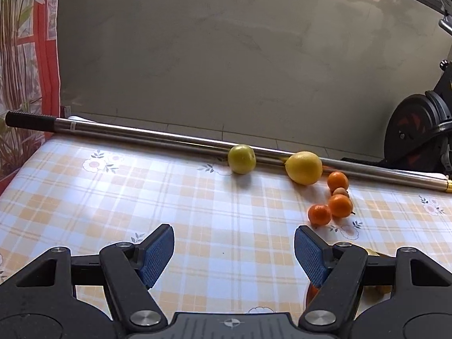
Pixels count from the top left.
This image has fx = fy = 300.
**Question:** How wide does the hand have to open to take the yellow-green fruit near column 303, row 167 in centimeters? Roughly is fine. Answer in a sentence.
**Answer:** Edge to edge, the yellow-green fruit near column 303, row 167 spans 6 centimeters.

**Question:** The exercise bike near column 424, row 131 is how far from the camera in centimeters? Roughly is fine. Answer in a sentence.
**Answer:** Along the camera's viewing axis, the exercise bike near column 424, row 131 is 116 centimeters out.

